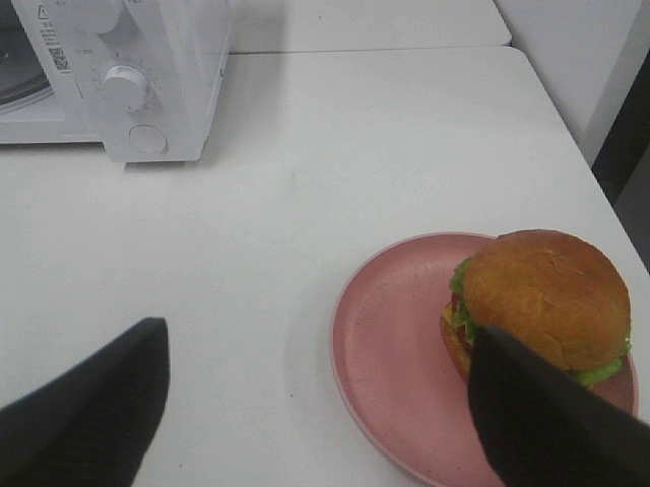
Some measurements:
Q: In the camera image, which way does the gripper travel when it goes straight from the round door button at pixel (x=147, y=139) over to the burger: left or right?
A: right
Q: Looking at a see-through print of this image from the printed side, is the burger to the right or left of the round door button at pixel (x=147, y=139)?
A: right
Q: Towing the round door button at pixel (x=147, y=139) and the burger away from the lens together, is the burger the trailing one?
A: yes
